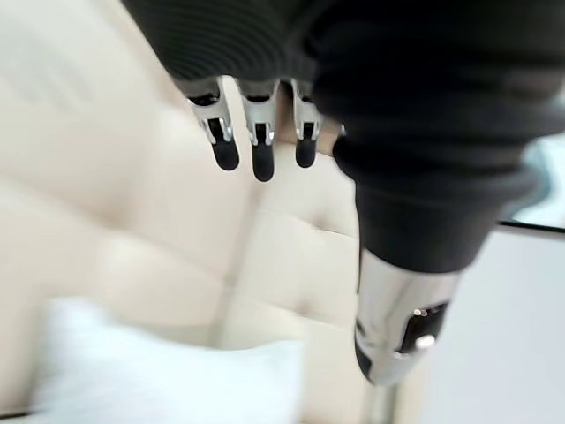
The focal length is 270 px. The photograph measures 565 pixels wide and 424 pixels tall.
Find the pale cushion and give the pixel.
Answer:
(169, 381)

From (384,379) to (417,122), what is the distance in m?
0.115

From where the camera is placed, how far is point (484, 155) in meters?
0.056

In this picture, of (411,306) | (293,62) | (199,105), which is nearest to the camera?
(293,62)

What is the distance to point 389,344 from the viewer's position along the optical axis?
10.2 cm

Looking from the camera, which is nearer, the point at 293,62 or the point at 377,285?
the point at 293,62

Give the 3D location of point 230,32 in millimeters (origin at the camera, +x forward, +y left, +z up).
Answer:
(63, 14, 44)

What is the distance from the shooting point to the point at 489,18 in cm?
4.3

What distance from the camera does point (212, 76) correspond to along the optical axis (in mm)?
82

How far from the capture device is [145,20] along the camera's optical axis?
62 mm

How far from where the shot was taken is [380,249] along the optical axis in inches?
3.21

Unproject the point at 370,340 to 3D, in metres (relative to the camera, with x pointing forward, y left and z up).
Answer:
(0.108, -0.032, -0.050)

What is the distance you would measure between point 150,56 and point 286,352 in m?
0.532

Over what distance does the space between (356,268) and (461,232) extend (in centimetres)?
59.3

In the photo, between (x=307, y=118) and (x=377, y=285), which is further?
(x=307, y=118)

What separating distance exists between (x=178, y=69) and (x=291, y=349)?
573mm

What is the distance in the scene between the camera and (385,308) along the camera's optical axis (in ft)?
0.309

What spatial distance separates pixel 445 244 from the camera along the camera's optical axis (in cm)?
7.2
